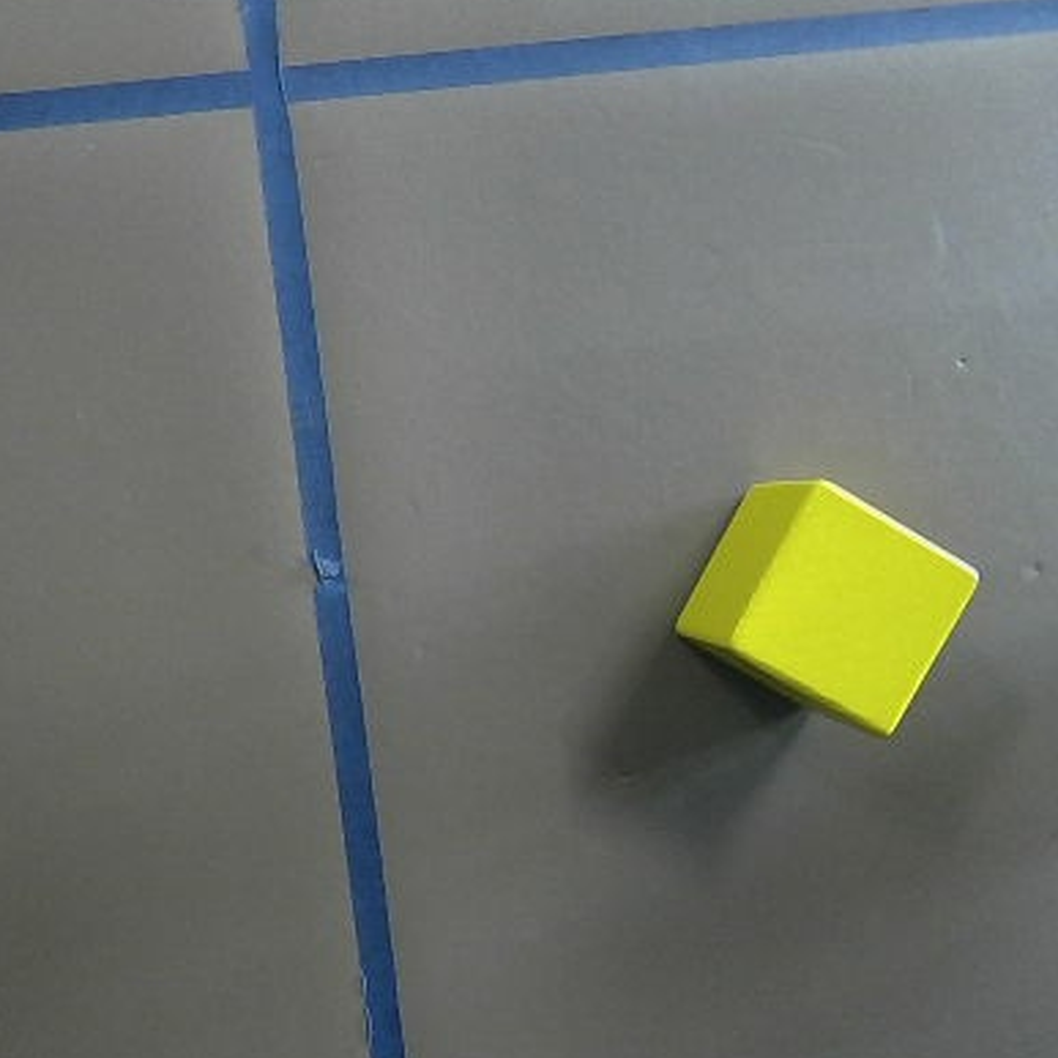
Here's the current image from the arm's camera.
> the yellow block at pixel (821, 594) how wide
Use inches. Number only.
2.5
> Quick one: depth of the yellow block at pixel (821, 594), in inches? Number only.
12.4
